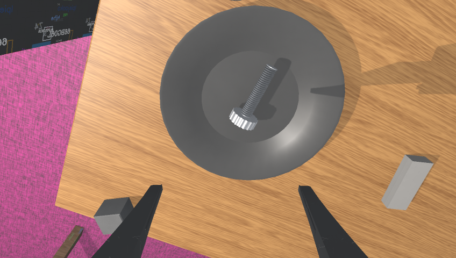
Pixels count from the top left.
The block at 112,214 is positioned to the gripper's left.
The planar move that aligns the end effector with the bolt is 16 mm right and 0 mm up.
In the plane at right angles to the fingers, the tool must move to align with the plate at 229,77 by 1 mm left and 31 mm up.
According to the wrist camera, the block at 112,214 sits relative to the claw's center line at 133 mm down.
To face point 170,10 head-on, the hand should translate 56 mm left and 92 mm up.
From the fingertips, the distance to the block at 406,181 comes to 253 mm.
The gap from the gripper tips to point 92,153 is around 221 mm.
